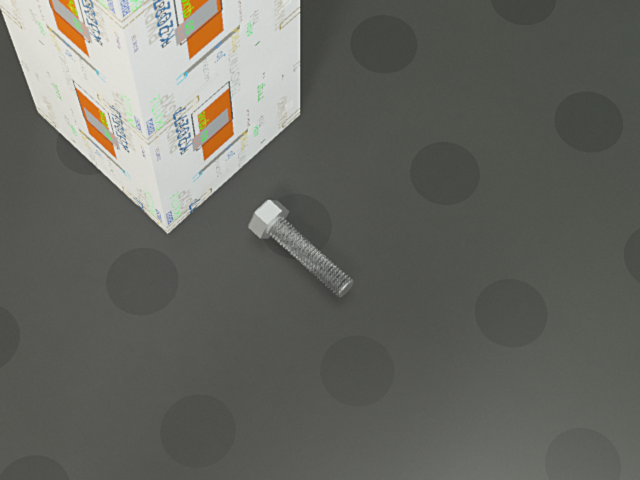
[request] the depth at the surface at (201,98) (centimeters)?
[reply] Approximately 45.0 cm.
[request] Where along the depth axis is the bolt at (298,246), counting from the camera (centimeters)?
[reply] Approximately 49.6 cm.
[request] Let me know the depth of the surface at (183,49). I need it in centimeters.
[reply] Approximately 41.6 cm.
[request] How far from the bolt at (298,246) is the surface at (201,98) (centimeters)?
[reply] Approximately 7.2 cm.
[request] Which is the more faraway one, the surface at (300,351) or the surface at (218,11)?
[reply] The surface at (300,351).
